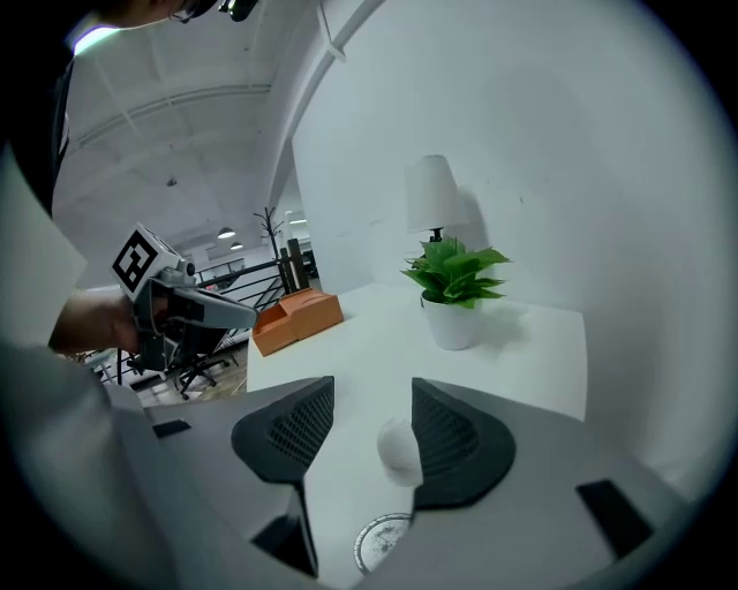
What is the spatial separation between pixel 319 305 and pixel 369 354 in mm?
206

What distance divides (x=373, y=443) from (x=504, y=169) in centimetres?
59.1

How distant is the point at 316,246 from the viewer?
1486mm

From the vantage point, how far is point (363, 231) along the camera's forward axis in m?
0.853

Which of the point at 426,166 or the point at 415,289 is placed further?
the point at 415,289

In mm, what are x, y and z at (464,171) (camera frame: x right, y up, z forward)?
(258, 341, 386)

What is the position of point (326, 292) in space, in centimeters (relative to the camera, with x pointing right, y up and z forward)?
(-42.2, 1.9, 164.2)

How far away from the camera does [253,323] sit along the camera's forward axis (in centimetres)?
18.8

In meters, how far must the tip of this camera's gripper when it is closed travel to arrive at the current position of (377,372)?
0.192

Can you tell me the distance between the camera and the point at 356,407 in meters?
0.218

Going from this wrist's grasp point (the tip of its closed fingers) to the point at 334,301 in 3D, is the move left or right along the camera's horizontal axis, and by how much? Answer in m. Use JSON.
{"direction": "left", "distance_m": 0.095}

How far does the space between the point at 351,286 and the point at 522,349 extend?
102.2 centimetres

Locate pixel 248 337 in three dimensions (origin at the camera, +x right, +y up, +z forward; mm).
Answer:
(-1871, -660, 2300)

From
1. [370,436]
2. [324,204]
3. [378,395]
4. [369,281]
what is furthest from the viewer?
[324,204]

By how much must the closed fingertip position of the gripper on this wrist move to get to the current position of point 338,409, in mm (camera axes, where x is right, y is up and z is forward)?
(-39, -112, 112)

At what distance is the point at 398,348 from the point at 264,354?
0.329 metres

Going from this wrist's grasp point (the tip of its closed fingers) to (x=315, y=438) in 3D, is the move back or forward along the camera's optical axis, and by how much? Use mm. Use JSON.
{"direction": "back", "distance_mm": 35}

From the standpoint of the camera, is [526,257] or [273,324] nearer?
[526,257]

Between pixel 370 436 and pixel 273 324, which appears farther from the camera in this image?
pixel 273 324

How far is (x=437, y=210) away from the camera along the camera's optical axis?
35.5 centimetres

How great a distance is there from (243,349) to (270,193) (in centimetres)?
252.8

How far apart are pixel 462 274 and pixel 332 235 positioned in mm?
1073

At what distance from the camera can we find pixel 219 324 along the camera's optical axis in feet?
0.529

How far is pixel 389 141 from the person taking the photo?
532mm

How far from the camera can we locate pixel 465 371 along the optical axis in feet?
0.773

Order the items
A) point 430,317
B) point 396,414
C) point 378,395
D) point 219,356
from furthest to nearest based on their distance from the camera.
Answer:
point 219,356 > point 430,317 > point 378,395 > point 396,414

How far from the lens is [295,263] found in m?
2.640
